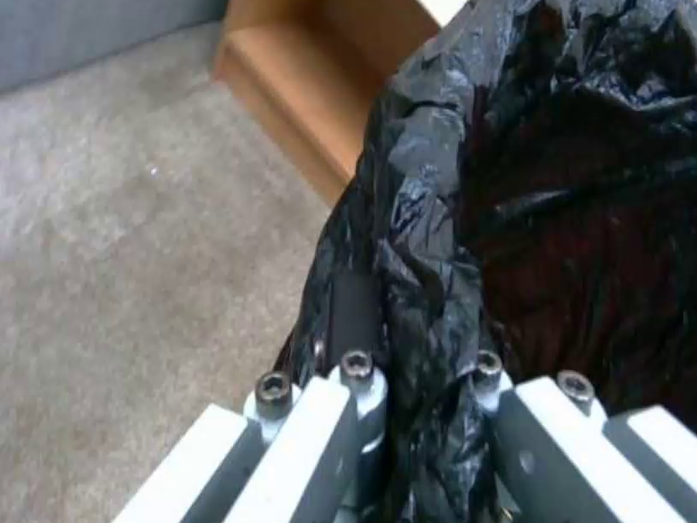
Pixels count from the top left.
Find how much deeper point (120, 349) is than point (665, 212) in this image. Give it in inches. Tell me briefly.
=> Point (120, 349) is more remote from the camera than point (665, 212) by 8.5 in.
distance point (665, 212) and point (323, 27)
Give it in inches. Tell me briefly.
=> The Euclidean distance from point (665, 212) to point (323, 27) measures 28.4 in.
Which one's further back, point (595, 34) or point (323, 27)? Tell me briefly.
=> Comparing point (595, 34) with point (323, 27), the object at greater depth is point (323, 27).
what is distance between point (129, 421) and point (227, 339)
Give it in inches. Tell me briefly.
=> The Euclidean distance from point (129, 421) to point (227, 339) measures 4.8 in.
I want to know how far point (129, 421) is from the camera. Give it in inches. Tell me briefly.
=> The range from the camera to point (129, 421) is 15.1 in.
